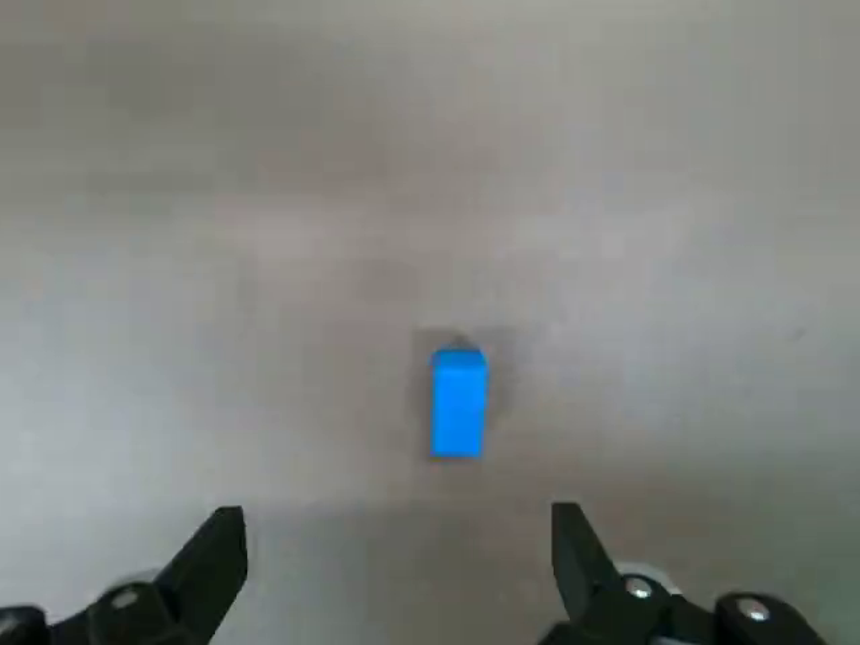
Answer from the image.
gripper line to the blue cube, vertical (wrist cam):
up by 1.8 centimeters
the blue cube offset left or right of the fingertips:
right by 1.9 centimeters
remaining TCP advance to the blue cube:
5.5 centimeters
